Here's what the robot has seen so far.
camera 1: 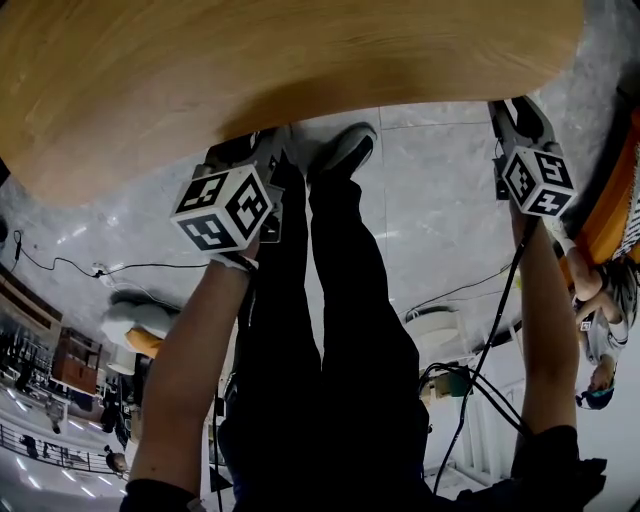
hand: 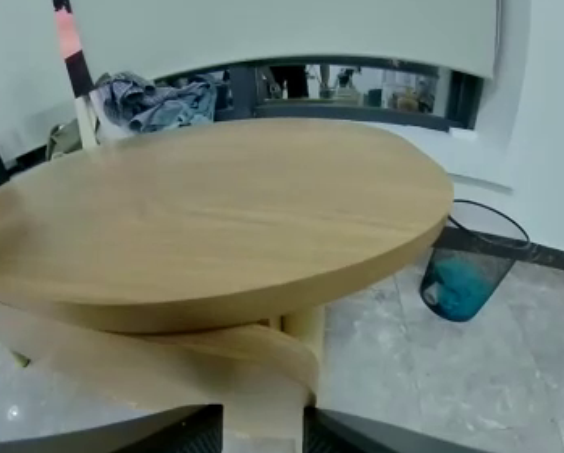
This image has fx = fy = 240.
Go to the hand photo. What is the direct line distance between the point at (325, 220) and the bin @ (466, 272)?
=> 620 mm
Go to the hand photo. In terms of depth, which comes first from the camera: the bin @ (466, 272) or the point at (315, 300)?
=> the point at (315, 300)
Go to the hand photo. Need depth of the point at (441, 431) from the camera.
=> 321 mm
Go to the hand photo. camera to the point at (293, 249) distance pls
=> 85 mm
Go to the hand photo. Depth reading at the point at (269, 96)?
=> 1112 mm
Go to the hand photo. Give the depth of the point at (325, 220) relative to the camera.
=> 103 mm
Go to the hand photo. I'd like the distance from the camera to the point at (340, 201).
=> 120 mm
